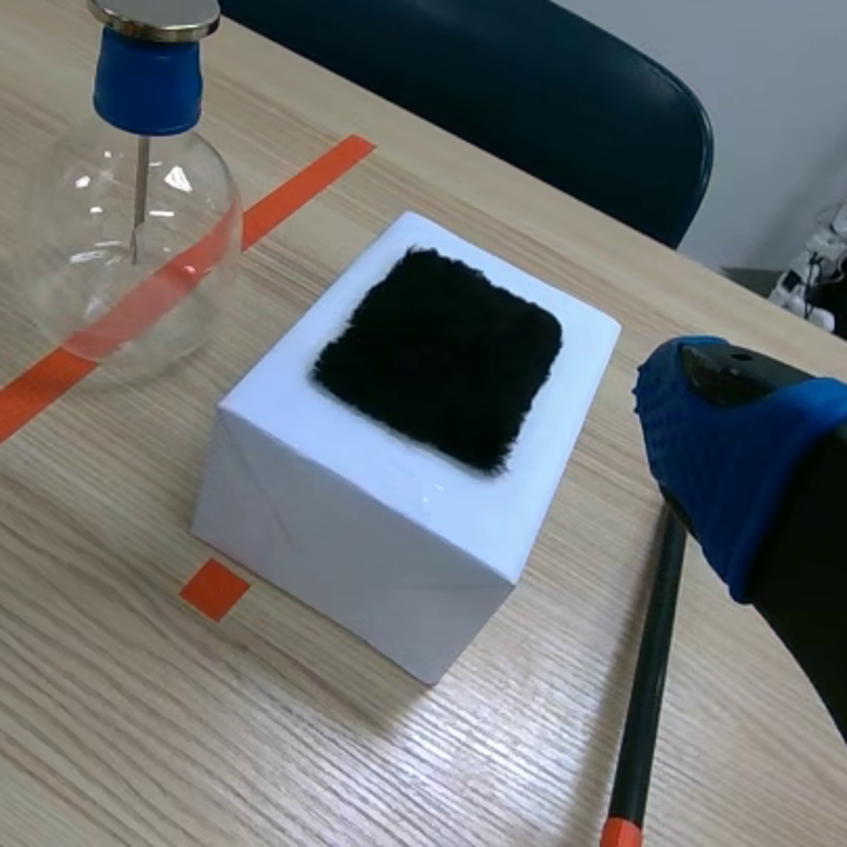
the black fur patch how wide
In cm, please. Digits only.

7.5

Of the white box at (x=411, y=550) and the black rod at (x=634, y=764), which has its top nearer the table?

black rod

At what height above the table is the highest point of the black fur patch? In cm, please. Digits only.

8.7

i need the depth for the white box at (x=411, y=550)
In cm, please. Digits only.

26.3

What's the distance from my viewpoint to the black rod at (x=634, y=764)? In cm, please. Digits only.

27.8

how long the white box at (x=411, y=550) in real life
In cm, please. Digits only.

16.0

